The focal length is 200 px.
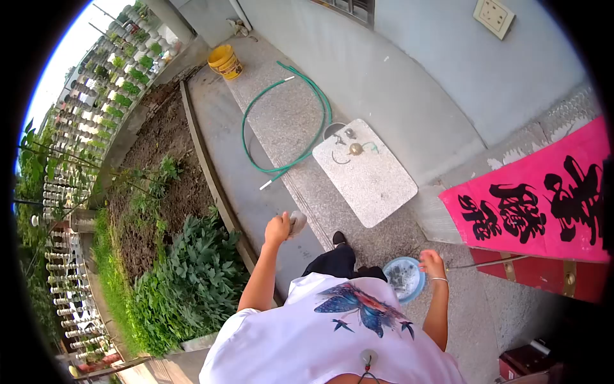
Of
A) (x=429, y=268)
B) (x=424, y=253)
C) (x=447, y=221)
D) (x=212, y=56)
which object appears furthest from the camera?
(x=212, y=56)

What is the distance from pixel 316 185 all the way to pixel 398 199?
65.3 centimetres

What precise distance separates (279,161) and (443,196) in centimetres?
123.9

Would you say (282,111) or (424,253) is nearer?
(424,253)

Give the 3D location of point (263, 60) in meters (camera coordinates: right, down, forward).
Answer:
(-0.606, -1.671, 1.802)

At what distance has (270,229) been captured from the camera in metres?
0.538

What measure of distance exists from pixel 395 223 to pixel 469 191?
2.669ft

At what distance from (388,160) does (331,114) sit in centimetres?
73.5

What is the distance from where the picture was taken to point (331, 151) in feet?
3.883

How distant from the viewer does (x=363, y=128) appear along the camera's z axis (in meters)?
1.146

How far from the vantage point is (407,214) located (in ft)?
4.536

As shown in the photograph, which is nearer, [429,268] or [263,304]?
[263,304]

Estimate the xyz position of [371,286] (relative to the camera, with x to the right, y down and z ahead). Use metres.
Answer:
(0.130, 0.190, 0.418)

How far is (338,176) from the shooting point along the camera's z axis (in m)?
1.176

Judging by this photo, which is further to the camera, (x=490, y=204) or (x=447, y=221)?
(x=447, y=221)

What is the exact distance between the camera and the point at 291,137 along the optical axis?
1.577 meters

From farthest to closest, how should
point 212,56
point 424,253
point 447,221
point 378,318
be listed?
point 212,56 > point 447,221 > point 424,253 > point 378,318

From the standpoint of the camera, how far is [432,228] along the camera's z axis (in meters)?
1.147

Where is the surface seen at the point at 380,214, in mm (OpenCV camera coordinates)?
(373, 63, 1096)

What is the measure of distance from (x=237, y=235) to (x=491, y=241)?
5.656ft

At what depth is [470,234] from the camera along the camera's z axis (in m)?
0.699

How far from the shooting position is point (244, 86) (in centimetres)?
174.9

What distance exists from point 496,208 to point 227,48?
243.3cm
